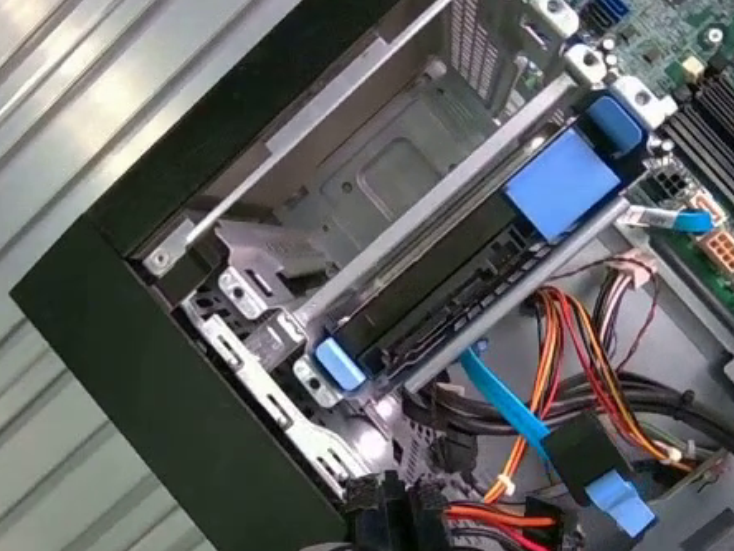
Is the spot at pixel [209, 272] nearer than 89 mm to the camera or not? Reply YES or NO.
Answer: NO
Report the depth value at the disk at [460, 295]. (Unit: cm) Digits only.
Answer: 19.8
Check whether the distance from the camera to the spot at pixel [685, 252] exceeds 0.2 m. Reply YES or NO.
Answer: YES
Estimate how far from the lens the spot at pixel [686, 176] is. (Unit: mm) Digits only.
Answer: 312
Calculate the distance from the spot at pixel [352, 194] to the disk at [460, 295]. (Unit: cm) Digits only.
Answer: 16.4
